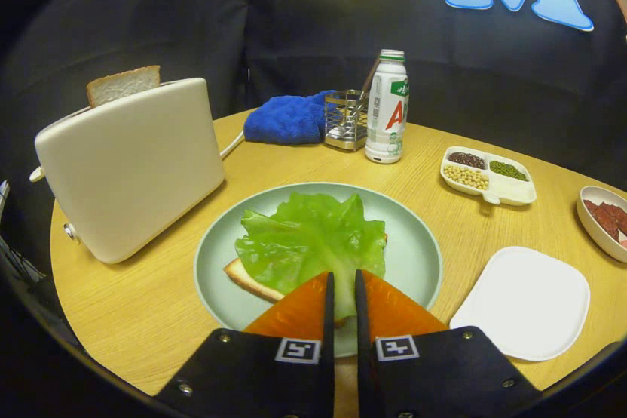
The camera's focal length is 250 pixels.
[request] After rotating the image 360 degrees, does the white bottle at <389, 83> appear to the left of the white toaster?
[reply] no
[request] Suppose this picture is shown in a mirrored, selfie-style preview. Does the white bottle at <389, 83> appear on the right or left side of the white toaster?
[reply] left
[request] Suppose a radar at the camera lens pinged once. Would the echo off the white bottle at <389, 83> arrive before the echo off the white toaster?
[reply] no
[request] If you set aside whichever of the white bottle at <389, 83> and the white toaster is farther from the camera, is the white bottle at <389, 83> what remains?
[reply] no
